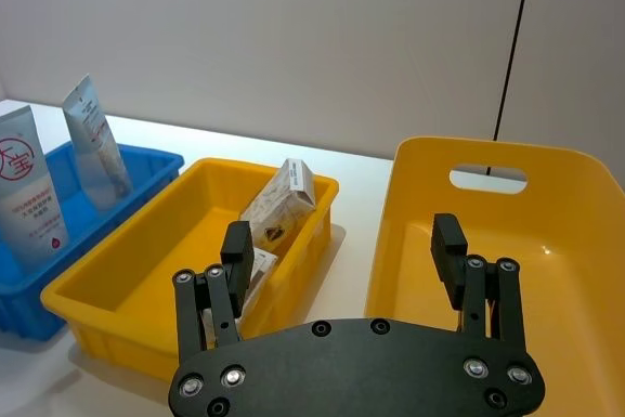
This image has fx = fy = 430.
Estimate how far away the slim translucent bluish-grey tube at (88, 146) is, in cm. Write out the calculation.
Physical size ≈ 4.3 cm
Edge pixels: (74, 152), (113, 137)
Size in the image = √((113 - 74)² + (152 - 137)²) = 42 px
Distance = focal length · physical size / size in the image = 430 · 4.3 / 42 = 44.0 cm
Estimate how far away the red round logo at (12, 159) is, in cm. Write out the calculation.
Physical size ≈ 3.8 cm
Edge pixels: (12, 138), (12, 180)
Size in the image = 180 - 138 = 42 px
Distance = focal length · physical size / size in the image = 430 · 3.8 / 42 = 38.9 cm
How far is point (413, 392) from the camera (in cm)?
9.9
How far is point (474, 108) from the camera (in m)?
0.58
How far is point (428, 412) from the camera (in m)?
0.09
